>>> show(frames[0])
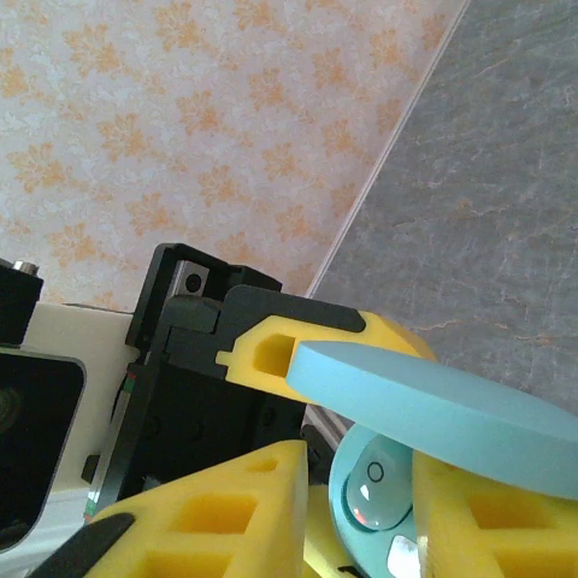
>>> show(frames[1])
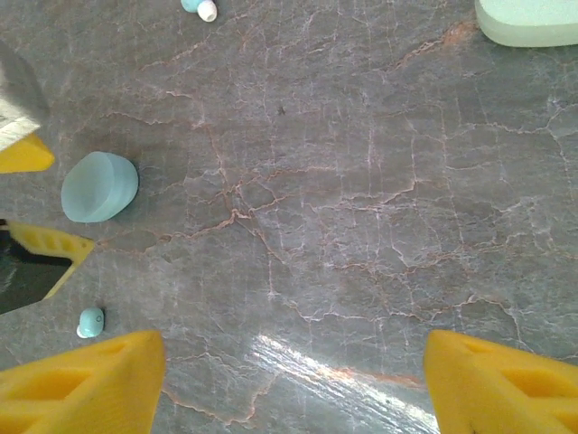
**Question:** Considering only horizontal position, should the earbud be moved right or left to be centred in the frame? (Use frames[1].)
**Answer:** right

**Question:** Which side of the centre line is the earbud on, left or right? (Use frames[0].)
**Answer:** right

